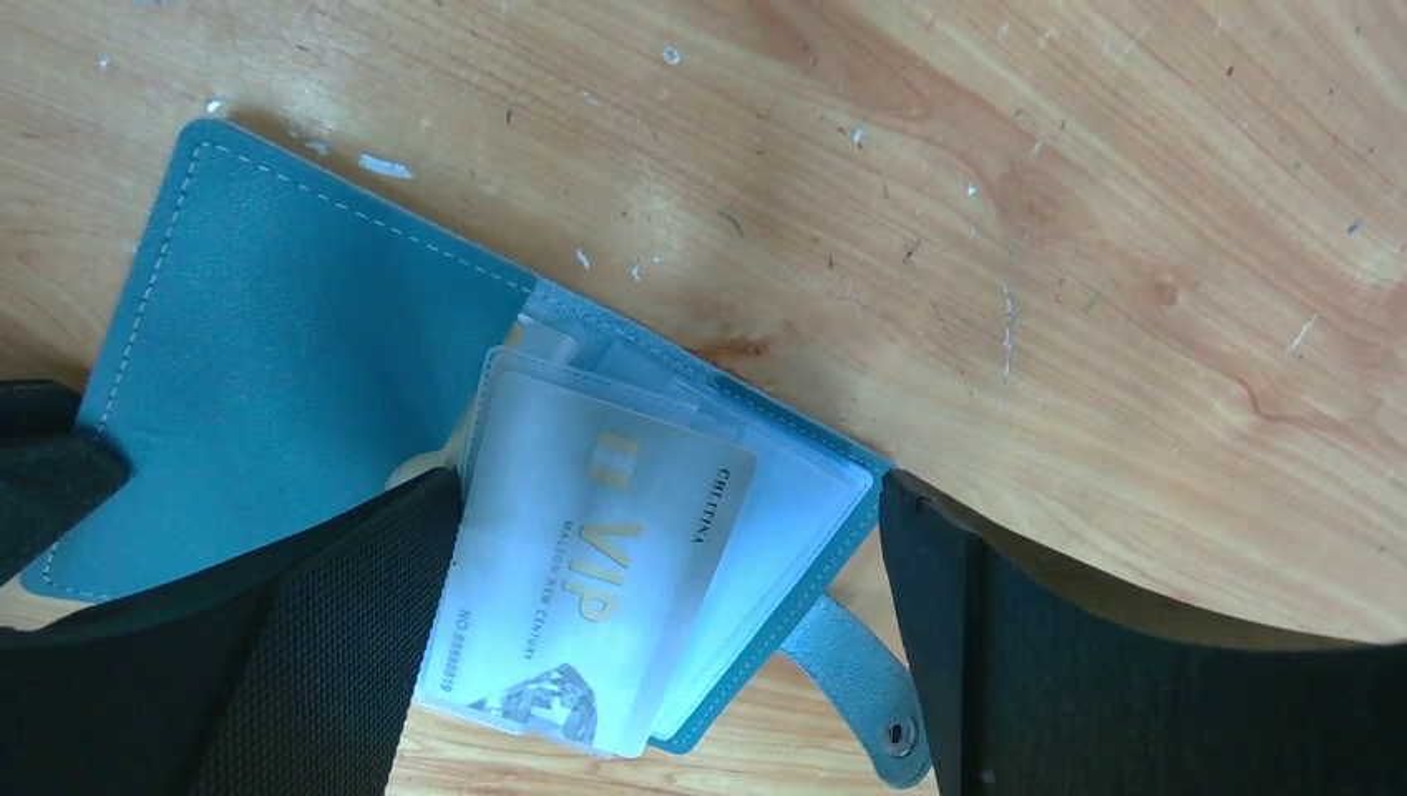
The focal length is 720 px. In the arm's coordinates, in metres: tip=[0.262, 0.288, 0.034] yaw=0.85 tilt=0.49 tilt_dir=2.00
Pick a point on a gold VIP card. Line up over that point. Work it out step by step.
Gold VIP card: at (608, 493)
Spot straight below the gripper: (668, 487)
Offset right in the picture ≈ -0.013 m
Offset up in the picture ≈ 0.001 m
Picture right, in the arm's axes = (cos(yaw), sin(yaw)) = (cos(0.85), sin(0.85)) = (0.660, 0.751)
Picture up, in the arm's axes = (-sin(yaw), cos(yaw)) = (-0.751, 0.660)
Move = offset right * picture right + offset up * picture up = -0.013 * (0.660, 0.751) + 0.001 * (-0.751, 0.660) = (-0.009, -0.009) m
Goal = tip + move = (0.262, 0.288) + (-0.009, -0.009) = (0.253, 0.279) m
Distance to move = sqrt((-0.009)^2 + (-0.009)^2) = 0.013 m
Already lined up (within 0.02 m)? 0.013 < 0.02, so yes
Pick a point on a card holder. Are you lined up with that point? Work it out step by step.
Card holder: at (314, 314)
Spot straight below the gripper: (668, 487)
Offset right in the picture ≈ -0.062 m
Offset up in the picture ≈ 0.040 m
Picture right, in the arm's axes = (cos(yaw), sin(yaw)) = (cos(0.85), sin(0.85)) = (0.660, 0.751)
Picture up, in the arm's axes = (-sin(yaw), cos(yaw)) = (-0.751, 0.660)
Move = offset right * picture right + offset up * picture up = -0.062 * (0.660, 0.751) + 0.040 * (-0.751, 0.660) = (-0.071, -0.020) m
Goal = tip + move = (0.262, 0.288) + (-0.071, -0.020) = (0.191, 0.268) m
Distance to move = sqrt((-0.071)^2 + (-0.020)^2) = 0.074 m
Lined up (within 0.02 m)? 0.074 >= 0.02, so no
